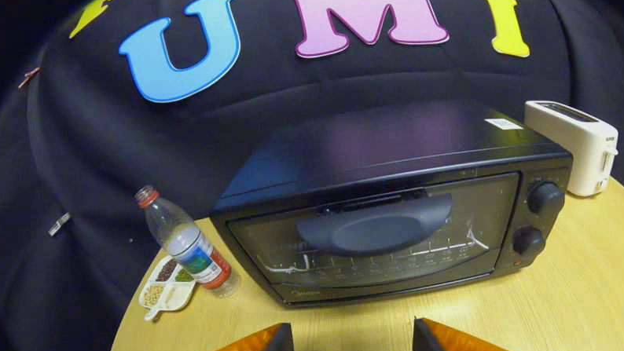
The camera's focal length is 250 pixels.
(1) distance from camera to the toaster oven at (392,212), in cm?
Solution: 15.3 cm
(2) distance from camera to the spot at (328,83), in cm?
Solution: 57.8 cm
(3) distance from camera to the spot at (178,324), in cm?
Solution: 27.5 cm
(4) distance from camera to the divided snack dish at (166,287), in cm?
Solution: 36.4 cm
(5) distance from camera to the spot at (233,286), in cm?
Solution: 32.0 cm
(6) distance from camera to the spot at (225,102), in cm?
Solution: 59.7 cm
